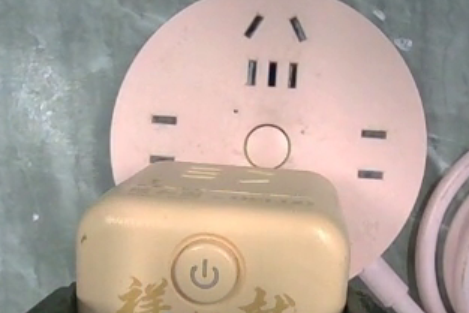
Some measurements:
Question: Which way, closer to the camera or farther from it, must the round pink socket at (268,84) be carried to arrive at the power button?
Answer: closer

Question: To get to the round pink socket, does the power button need to travel up or down in the frame?
Answer: up

